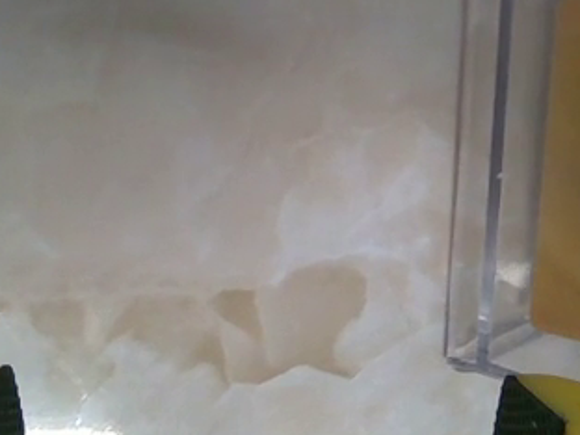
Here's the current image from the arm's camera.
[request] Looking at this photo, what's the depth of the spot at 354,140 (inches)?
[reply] 6.0 inches.
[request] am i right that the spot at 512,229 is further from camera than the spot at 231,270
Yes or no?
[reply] Yes.
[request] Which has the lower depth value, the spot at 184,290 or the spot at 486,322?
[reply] The spot at 184,290.
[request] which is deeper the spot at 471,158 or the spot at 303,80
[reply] The spot at 471,158.
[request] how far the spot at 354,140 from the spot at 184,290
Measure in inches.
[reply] 1.8 inches.
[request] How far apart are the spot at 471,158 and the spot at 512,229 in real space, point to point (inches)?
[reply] 1.1 inches.
